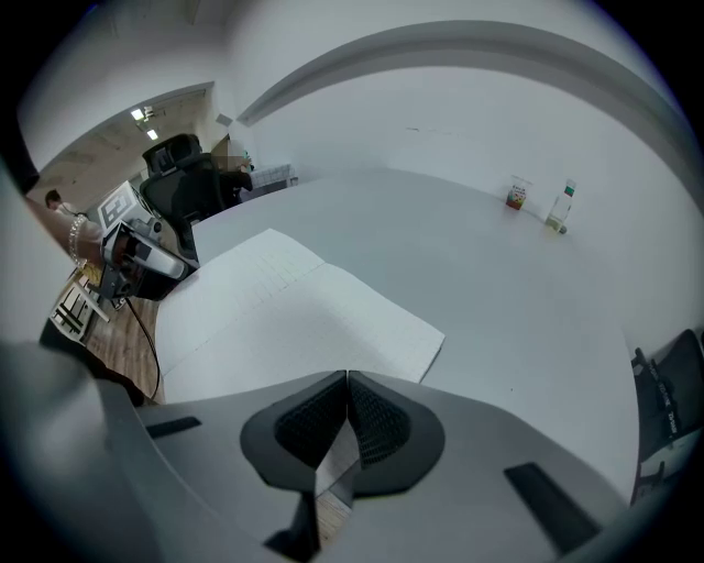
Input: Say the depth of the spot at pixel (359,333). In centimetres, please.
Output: 14.5 centimetres
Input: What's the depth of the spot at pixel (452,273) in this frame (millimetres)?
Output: 201 millimetres
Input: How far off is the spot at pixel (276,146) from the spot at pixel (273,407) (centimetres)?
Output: 215.0 centimetres
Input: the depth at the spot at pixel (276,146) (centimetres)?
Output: 136.1 centimetres
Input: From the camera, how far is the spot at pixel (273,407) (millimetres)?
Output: 61 millimetres
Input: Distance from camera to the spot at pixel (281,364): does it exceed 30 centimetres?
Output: nope
